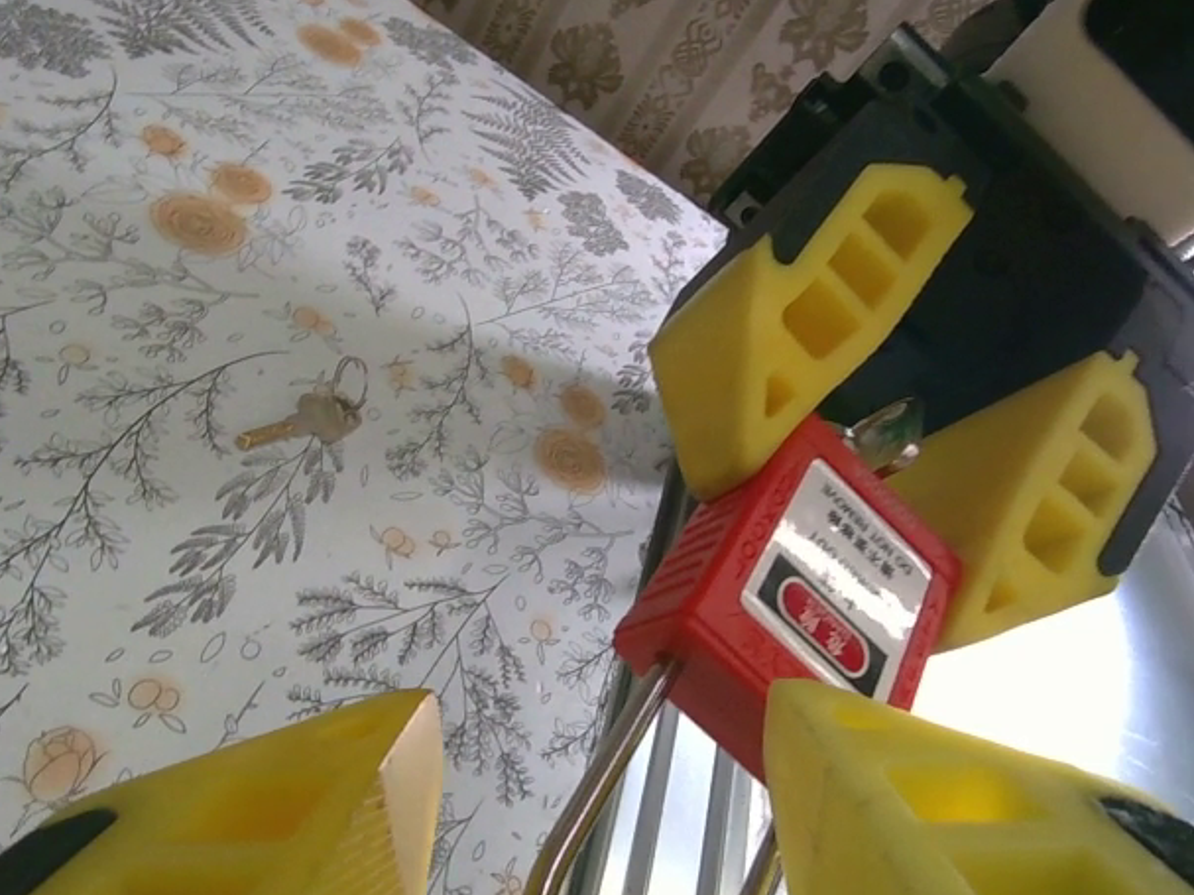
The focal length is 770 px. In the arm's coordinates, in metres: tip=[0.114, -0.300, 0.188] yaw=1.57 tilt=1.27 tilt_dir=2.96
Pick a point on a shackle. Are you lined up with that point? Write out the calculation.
Shackle: pixel (595, 795)
Going straight down, the gripper lands at: (589, 734)
Offset right in the image ≈ 0.000 m
Offset up in the image ≈ -0.008 m
Image right, in the arm's axes = (cos(yaw), sin(yaw)) = (cos(1.57), sin(1.57)) = (0.001, 1.000)
Image up, in the arm's axes = (-sin(yaw), cos(yaw)) = (-1.000, 0.001)
Move = offset right · image right + offset up · image up = 0.000 · (0.001, 1.000) + (-0.008) · (-1.000, 0.001) = (0.008, 0.000) m
Goal = tip + move = (0.114, -0.300) + (0.008, 0.000) = (0.122, -0.300) m
Distance to move = √(0.008² + 0.000²) = 0.008 m
Lined up (within 0.02 m)? 0.008 < 0.02, so yes
